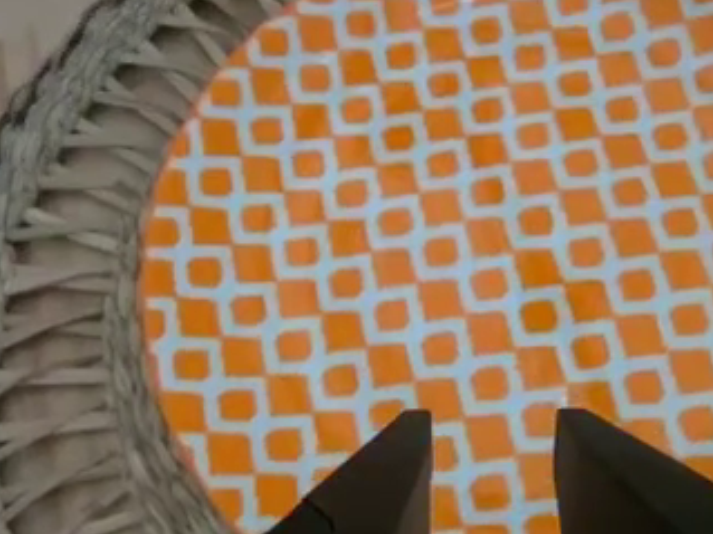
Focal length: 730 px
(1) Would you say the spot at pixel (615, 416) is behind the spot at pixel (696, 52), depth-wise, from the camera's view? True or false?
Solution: False
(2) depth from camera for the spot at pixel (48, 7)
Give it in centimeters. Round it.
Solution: Around 28cm.
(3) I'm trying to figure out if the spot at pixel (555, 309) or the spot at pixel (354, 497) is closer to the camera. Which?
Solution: Going with the spot at pixel (354, 497).
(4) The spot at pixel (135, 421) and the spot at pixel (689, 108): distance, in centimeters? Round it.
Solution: Approximately 19cm.
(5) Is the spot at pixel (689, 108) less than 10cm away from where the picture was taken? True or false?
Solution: False
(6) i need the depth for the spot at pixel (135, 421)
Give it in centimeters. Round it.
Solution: Looks like 21cm.
